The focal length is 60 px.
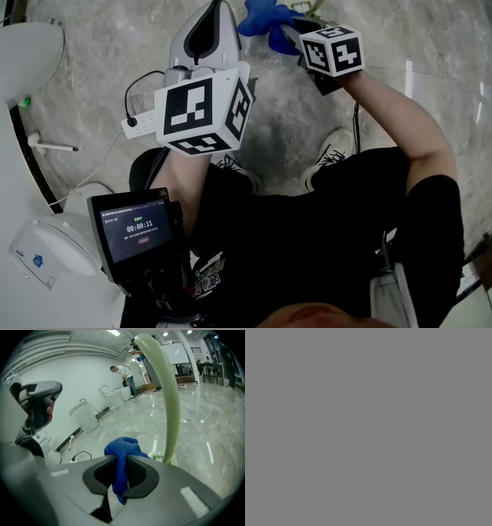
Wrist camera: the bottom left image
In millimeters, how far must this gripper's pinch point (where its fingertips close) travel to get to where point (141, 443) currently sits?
273

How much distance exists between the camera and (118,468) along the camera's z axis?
0.303ft

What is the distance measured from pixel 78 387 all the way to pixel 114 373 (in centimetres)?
182.0

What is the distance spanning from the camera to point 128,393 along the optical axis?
173.9 centimetres

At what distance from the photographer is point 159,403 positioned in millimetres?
659

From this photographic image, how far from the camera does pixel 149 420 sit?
1.611 ft

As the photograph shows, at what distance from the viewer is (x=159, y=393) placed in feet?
3.297

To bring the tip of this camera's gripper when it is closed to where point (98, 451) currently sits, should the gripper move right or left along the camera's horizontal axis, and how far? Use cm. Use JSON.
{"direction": "left", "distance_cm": 19.6}

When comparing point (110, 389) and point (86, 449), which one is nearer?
point (86, 449)

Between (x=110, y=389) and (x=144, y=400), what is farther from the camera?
(x=110, y=389)

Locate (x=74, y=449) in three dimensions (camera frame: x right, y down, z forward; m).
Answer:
(-0.680, 0.320, 0.661)

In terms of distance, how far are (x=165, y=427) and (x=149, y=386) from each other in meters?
2.541

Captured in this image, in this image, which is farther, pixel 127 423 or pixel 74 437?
pixel 74 437

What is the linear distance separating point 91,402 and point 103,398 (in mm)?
426

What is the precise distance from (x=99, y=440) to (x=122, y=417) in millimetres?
420

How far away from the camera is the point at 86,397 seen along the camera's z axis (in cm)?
143.0

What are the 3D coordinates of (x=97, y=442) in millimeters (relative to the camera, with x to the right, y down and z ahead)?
(-255, 160, 561)

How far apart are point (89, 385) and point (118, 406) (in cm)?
117.6

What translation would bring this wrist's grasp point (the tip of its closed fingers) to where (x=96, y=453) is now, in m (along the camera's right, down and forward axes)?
(-0.204, 0.167, 0.326)

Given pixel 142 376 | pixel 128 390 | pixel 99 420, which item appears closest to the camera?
pixel 99 420

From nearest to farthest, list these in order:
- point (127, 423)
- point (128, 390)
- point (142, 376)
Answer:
point (127, 423) < point (128, 390) < point (142, 376)

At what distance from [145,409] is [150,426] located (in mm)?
351

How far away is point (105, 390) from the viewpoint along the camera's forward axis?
4.494 ft

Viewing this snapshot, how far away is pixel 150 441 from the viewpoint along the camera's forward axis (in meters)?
0.324

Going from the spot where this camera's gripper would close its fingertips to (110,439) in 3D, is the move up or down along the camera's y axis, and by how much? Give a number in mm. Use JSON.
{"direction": "down", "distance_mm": 58}

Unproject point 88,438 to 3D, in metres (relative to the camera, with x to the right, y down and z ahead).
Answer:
(-0.473, 0.164, 0.736)
